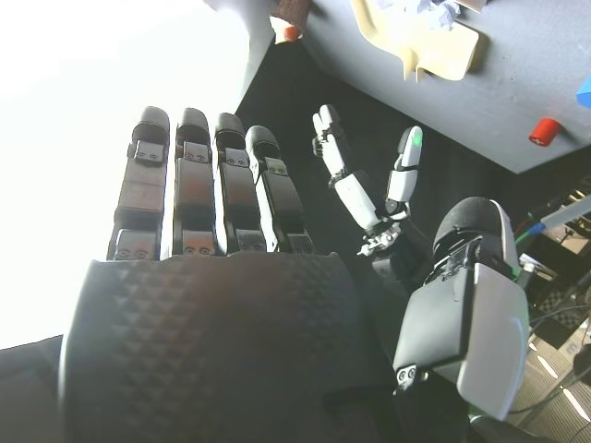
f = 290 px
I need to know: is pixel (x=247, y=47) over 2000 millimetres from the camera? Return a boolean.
False
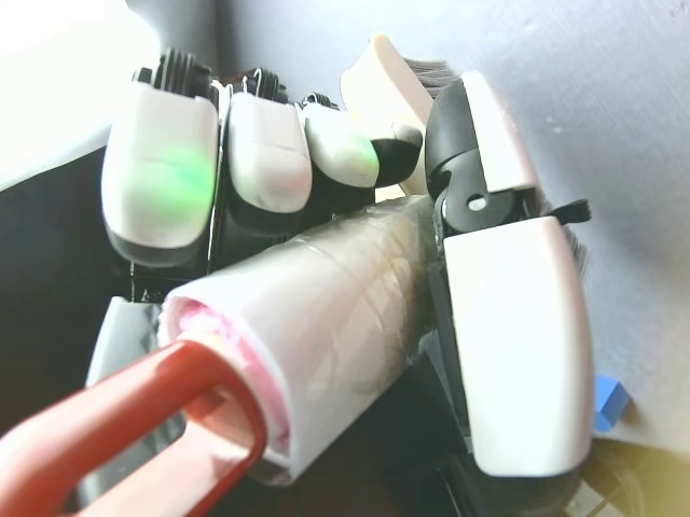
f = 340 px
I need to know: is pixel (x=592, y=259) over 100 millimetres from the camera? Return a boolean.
True
